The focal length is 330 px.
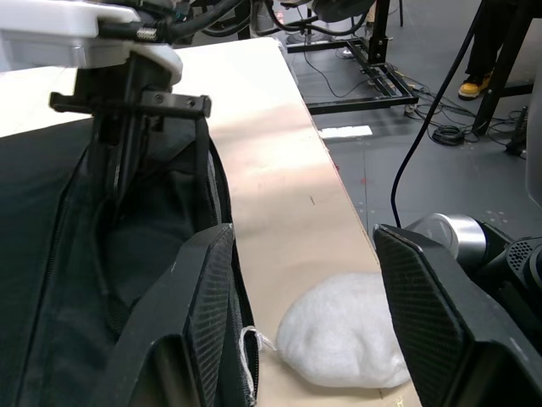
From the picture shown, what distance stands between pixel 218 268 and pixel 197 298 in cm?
1.5

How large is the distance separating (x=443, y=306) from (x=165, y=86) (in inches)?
7.89

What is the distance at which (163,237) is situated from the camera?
206 mm

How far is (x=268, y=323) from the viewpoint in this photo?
19.8 centimetres

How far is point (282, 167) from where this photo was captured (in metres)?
0.31

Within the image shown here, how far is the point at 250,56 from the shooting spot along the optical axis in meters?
0.54

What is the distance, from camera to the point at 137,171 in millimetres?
219

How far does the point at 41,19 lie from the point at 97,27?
0.02m

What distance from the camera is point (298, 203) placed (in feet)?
0.90

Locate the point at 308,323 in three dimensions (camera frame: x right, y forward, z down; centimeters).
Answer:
(2.2, 18.2, 6.7)

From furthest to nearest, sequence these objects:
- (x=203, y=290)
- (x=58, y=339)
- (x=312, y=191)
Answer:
1. (x=312, y=191)
2. (x=58, y=339)
3. (x=203, y=290)

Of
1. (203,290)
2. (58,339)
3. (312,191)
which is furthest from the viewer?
(312,191)

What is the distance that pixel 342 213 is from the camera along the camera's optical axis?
261 millimetres

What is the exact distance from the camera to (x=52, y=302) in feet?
0.57

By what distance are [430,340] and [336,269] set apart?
6.23 inches

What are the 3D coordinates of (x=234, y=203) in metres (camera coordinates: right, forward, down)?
(-0.029, 0.279, 0.002)

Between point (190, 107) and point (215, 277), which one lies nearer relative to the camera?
point (215, 277)

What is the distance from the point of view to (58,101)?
197 millimetres

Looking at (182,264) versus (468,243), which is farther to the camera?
(468,243)

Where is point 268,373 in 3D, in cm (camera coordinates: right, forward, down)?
(0.0, 17.8, 9.2)

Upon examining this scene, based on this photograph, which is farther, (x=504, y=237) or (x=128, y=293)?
(x=504, y=237)

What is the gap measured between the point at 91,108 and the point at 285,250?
15.3cm
